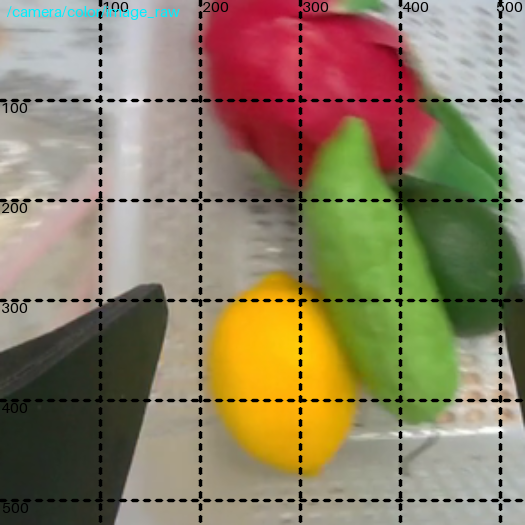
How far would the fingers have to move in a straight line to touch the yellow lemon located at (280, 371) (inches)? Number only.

4.7

